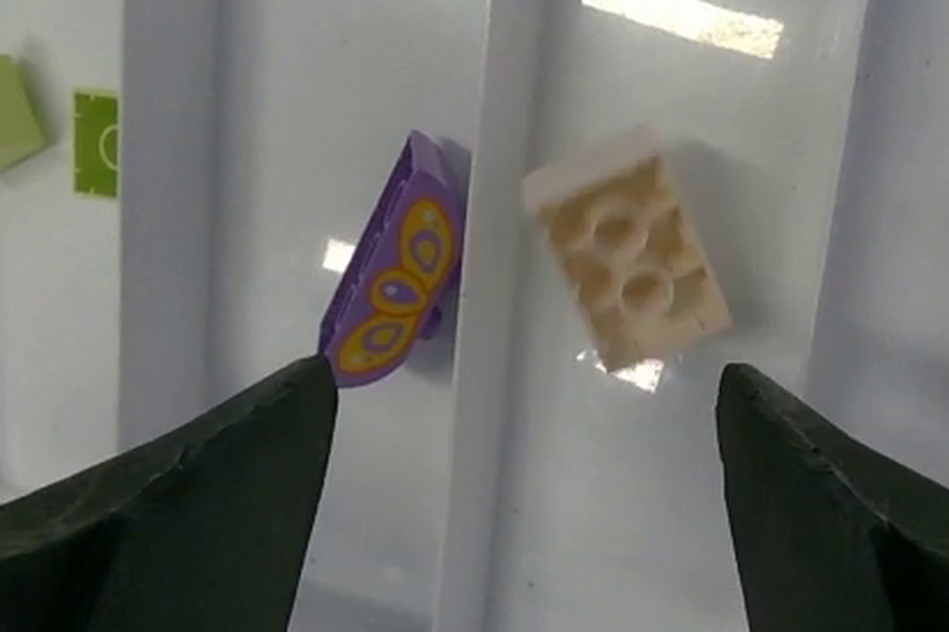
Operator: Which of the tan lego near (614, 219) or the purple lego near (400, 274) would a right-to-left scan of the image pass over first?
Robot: The tan lego
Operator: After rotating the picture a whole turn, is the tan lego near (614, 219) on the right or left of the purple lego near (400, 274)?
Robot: Right
